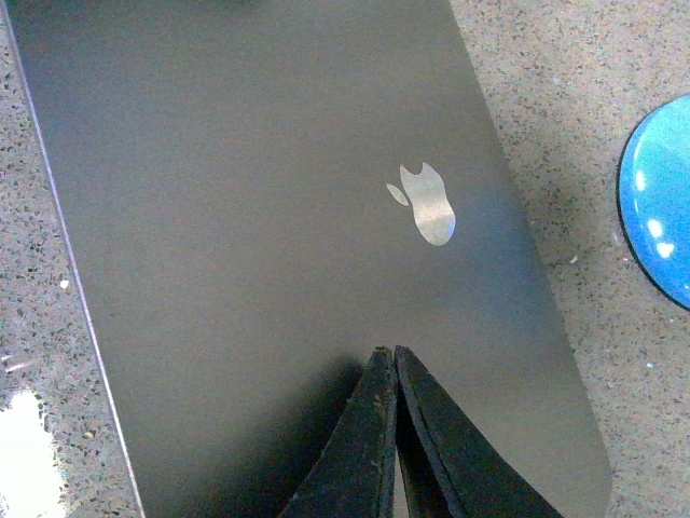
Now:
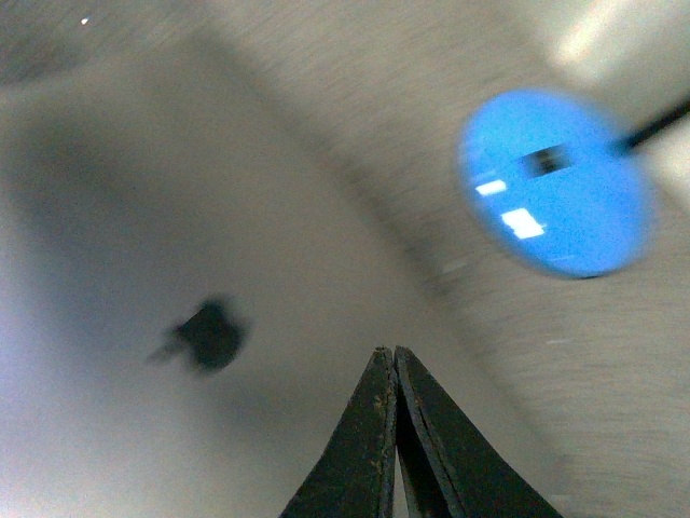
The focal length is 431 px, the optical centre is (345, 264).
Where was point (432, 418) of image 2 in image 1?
on the gripper
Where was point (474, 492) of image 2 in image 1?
on the gripper
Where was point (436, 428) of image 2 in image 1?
on the gripper
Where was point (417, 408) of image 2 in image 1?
on the gripper
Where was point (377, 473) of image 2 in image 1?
on the gripper
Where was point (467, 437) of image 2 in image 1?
on the gripper
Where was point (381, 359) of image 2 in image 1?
on the gripper
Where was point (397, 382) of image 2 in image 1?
on the gripper
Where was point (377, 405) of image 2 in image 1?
on the gripper
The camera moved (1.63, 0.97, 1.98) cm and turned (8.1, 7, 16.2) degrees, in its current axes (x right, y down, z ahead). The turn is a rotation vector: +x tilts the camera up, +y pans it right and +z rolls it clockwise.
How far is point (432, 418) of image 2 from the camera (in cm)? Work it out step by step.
Same point in image 1: it moves with the camera, so can't triangulate
Estimated depth ≈ 7.5 cm
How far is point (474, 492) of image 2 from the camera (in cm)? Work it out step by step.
Same point in image 1: it moves with the camera, so can't triangulate
Estimated depth ≈ 6.0 cm
